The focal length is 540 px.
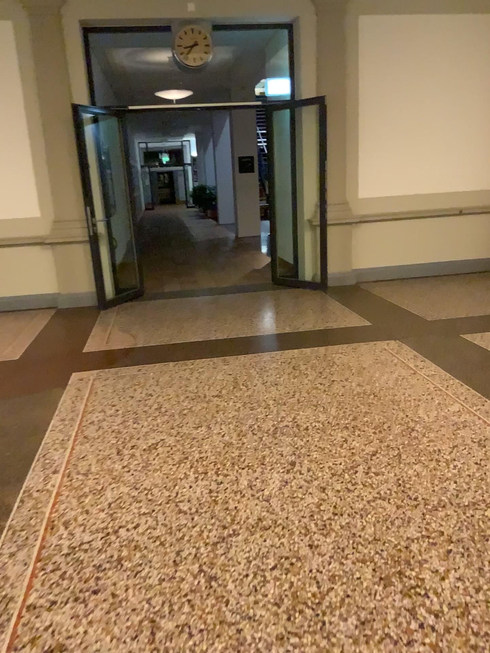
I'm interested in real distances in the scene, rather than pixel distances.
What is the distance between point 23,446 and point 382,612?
85.2 inches

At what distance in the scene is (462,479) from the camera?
255cm

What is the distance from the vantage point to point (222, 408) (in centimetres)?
350

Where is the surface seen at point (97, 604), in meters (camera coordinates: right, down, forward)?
(-0.52, 1.01, 1.92)

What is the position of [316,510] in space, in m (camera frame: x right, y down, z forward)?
(0.32, 0.84, 2.38)

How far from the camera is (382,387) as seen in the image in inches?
144

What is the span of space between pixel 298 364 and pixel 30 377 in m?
2.06

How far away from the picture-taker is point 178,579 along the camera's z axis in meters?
2.02

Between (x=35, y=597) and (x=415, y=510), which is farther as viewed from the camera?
(x=415, y=510)

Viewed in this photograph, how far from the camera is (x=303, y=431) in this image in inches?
123

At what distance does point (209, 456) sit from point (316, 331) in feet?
7.53

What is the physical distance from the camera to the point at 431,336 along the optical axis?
4.60m

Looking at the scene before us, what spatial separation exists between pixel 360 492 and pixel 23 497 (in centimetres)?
159

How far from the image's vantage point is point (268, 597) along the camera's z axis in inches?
75.1

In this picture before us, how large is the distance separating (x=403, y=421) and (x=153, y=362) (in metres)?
2.09

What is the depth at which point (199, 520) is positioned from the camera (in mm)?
2357

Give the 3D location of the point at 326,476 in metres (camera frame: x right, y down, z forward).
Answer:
(0.40, 0.77, 2.63)

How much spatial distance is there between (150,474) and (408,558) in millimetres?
1295

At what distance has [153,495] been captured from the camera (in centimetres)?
256
